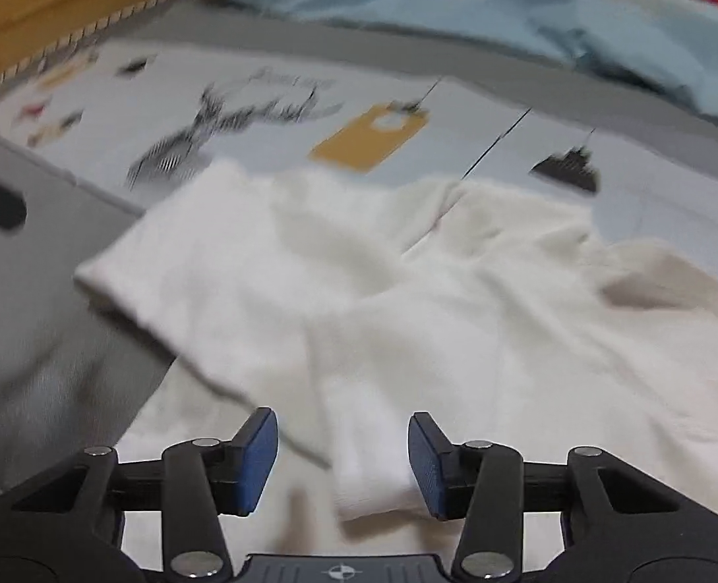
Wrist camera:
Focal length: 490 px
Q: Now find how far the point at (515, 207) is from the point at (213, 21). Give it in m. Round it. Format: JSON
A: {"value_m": 0.72}
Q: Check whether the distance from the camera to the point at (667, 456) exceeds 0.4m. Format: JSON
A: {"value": false}
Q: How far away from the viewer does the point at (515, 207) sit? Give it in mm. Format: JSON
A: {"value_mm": 314}
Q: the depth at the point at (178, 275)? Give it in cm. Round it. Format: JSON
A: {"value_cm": 28}
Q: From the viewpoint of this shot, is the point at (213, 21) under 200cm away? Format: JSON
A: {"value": true}
